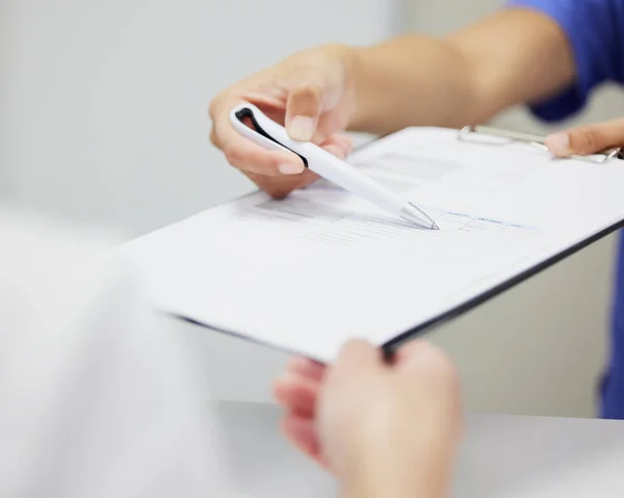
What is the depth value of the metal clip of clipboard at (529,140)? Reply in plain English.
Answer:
Around 0.744 m.
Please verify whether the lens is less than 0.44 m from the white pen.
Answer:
no
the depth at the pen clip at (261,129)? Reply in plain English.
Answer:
Around 0.686 m.
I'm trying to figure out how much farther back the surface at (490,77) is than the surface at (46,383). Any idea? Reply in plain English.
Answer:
That's about 0.505 m.
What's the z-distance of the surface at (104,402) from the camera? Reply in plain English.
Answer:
I'd estimate 0.393 m.
